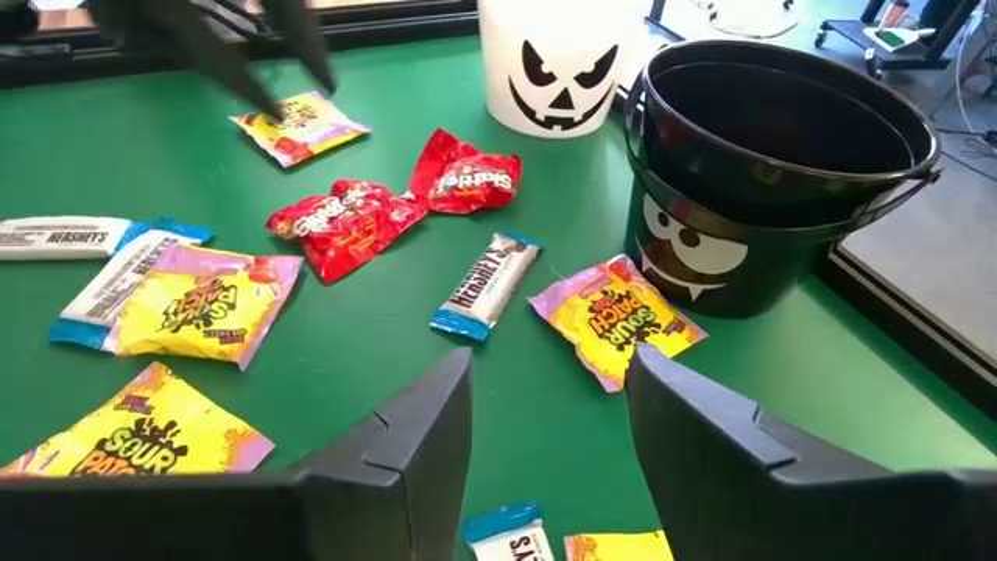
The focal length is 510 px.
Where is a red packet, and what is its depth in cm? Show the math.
Position in the image: (465, 179)
Edge pixels: (416, 162), (513, 197)
Apparent size = √((513 − 416)² + (197 − 162)²) = 103 px
Real size ≈ 7.8 cm
Distance = focal length × real size ÷ apparent size = 510 × 7.8 ÷ 103 = 38.6 cm
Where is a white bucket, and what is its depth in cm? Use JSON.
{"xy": [552, 39], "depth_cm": 36.7}
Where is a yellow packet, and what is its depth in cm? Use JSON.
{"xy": [603, 306], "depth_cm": 29.4}
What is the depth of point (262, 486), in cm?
3.5
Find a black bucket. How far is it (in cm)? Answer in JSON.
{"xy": [790, 137], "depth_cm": 32.8}
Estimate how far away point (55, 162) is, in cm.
35.7
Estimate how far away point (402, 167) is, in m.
0.388
